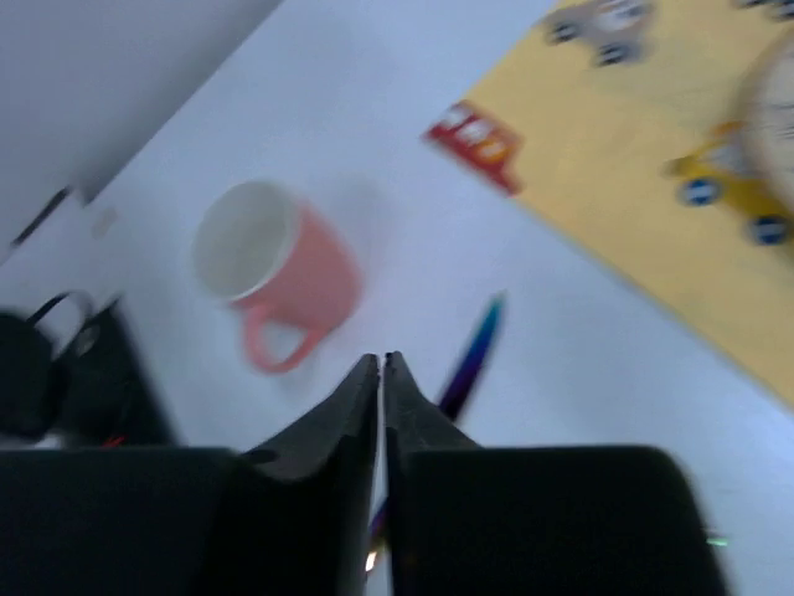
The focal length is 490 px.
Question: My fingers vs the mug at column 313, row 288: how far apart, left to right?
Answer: Left: 4.7 cm.

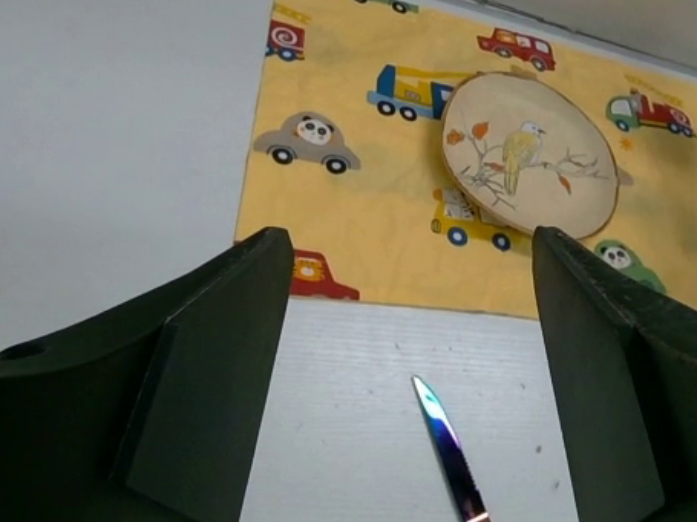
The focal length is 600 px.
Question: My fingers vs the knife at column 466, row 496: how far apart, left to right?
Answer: Right: 2.9 cm.

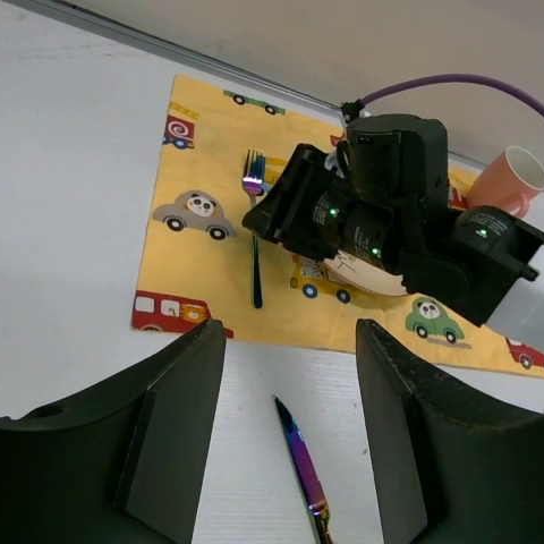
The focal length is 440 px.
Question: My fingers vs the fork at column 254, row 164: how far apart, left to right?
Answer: Left: 5.7 cm.

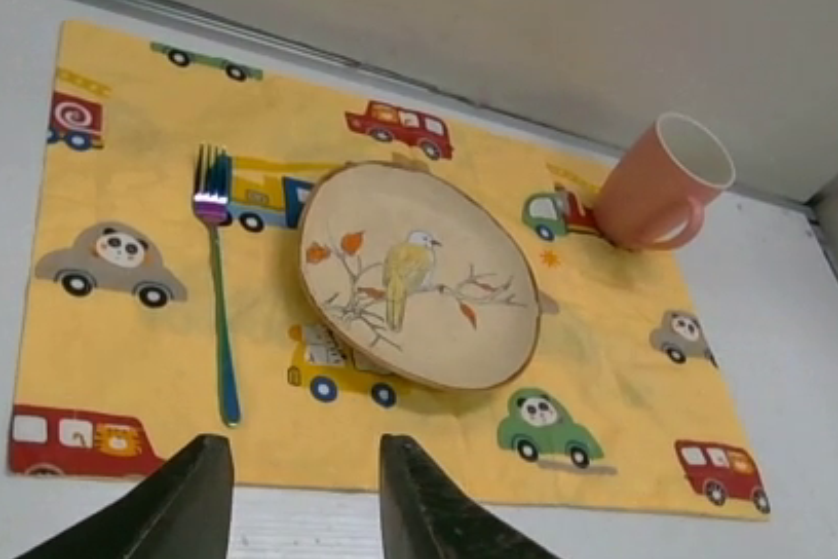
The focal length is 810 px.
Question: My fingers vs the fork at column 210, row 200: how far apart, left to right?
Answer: Left: 7.8 cm.

